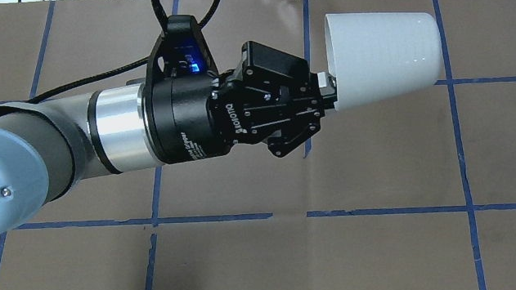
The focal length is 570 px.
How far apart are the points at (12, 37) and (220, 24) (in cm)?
39.4
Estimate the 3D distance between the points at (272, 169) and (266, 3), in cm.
35.2
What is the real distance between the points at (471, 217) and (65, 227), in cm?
62.8
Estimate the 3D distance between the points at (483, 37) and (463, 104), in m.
0.146
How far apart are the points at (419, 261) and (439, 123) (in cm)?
24.8
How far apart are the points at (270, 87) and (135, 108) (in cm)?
11.4
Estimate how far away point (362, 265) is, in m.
0.842
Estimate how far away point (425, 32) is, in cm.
42.9
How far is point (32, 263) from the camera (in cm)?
87.3
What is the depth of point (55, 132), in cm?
45.2
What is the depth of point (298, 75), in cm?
46.2
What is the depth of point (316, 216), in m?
0.879
